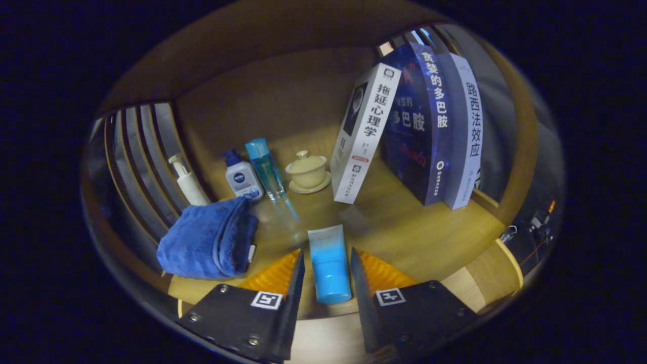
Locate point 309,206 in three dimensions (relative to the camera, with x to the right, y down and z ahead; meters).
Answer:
(-0.031, 0.034, 0.289)

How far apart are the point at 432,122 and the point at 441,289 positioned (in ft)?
0.625

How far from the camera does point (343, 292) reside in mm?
111

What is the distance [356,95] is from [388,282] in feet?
1.058

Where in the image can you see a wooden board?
(263, 25)

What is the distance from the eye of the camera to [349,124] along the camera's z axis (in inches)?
10.64

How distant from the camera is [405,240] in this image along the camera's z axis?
17.6 cm

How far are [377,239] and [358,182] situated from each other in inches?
3.90

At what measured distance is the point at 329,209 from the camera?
0.882 ft

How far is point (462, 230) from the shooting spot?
0.509ft

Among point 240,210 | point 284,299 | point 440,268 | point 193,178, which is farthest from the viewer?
point 193,178

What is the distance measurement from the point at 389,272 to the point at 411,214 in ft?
0.461

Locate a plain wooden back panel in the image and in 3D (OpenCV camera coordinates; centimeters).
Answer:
[273, 96], at (-11.8, -23.1, 29.3)

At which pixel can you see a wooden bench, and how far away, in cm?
[404, 237], 18.0 cm

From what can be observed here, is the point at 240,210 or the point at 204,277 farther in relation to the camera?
the point at 240,210

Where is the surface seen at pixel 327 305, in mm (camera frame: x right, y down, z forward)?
(0, 130, 123)

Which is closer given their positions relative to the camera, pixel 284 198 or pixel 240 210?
pixel 240 210

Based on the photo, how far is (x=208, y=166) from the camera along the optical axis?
0.338m

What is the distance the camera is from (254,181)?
31.9 cm

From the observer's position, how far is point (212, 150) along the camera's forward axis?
12.70 inches
